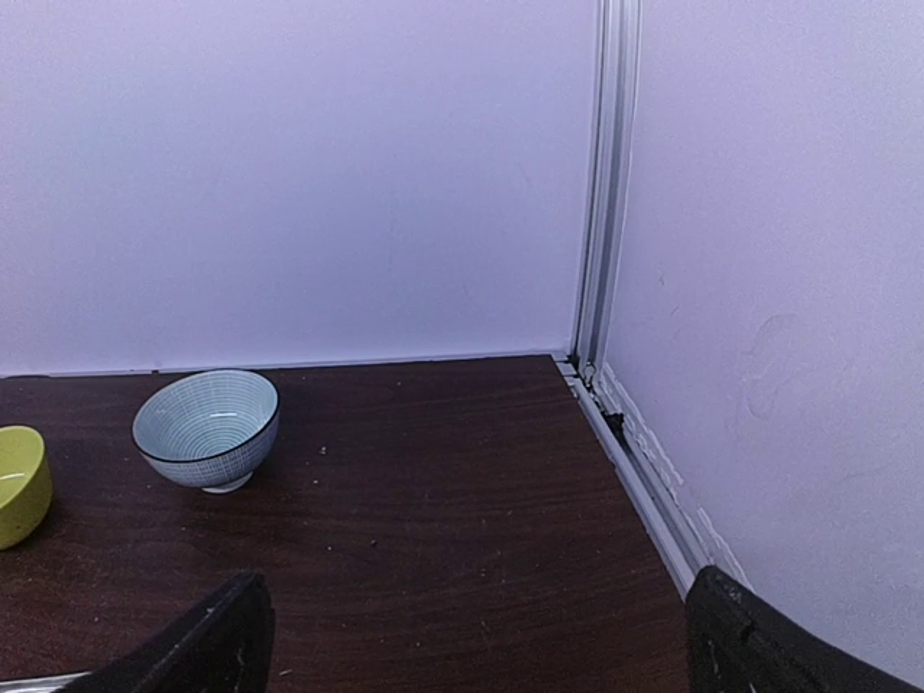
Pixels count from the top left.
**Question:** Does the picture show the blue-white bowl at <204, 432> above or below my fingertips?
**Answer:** above

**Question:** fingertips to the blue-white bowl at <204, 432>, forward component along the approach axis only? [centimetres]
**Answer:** about 21.7 centimetres

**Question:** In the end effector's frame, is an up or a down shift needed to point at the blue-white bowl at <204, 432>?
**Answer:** down

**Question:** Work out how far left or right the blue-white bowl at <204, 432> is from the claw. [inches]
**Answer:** left: 8.1 inches

